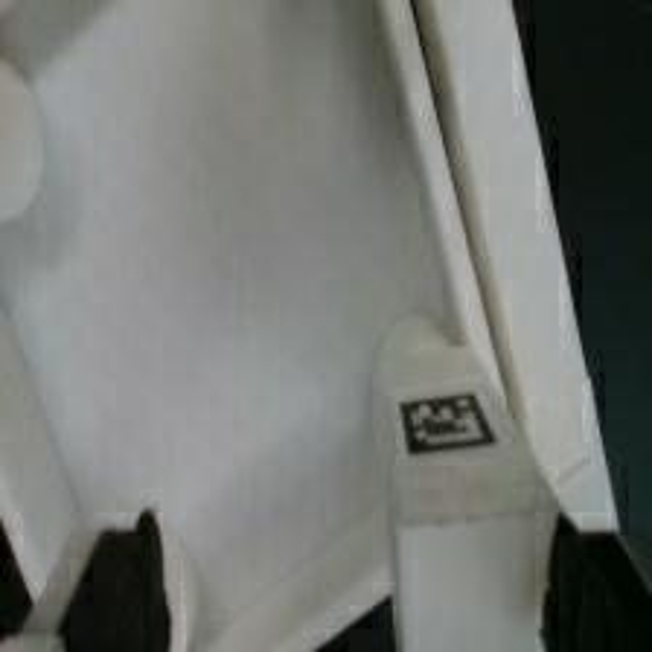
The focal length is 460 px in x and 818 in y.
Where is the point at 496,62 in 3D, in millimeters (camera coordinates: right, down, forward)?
(49, -43, 138)

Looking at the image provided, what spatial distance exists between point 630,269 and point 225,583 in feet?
0.567

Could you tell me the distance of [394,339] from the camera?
0.171m

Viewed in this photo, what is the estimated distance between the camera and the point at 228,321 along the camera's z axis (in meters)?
0.178

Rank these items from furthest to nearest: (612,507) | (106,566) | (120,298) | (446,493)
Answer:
1. (120,298)
2. (612,507)
3. (446,493)
4. (106,566)

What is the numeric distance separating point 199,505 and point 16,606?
0.087 meters

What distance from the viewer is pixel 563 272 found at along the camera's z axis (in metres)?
0.147

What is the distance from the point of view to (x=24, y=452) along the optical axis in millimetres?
172

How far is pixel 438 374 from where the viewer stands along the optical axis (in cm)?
13.9

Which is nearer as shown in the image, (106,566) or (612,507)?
(106,566)

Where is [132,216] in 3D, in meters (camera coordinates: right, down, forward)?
(-0.075, -0.022, 0.174)

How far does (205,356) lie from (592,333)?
0.488 ft

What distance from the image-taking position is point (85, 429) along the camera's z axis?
7.29 inches

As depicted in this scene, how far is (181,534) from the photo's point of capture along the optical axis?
19.0cm

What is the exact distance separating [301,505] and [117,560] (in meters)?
0.113

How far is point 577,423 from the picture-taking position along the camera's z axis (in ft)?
0.496

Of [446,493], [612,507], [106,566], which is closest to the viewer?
[106,566]

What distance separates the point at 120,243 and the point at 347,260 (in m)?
0.086

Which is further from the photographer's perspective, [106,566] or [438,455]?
[438,455]

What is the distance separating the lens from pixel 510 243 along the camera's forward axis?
5.72 inches

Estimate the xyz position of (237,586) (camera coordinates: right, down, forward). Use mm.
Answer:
(-39, 62, 192)

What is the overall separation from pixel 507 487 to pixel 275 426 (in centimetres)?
10.5
